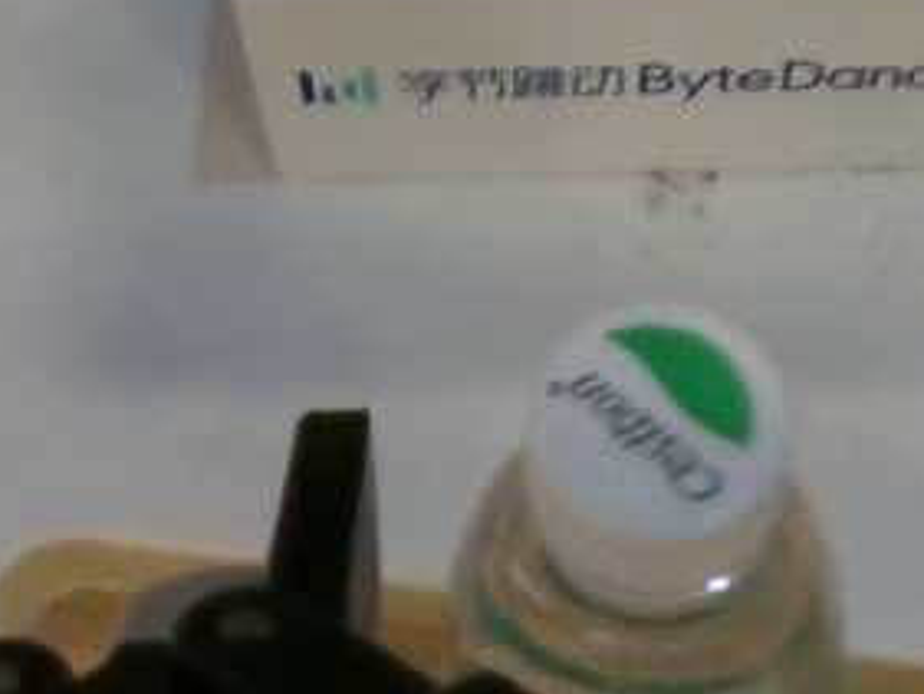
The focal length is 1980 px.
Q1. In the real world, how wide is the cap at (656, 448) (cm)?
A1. 3.1

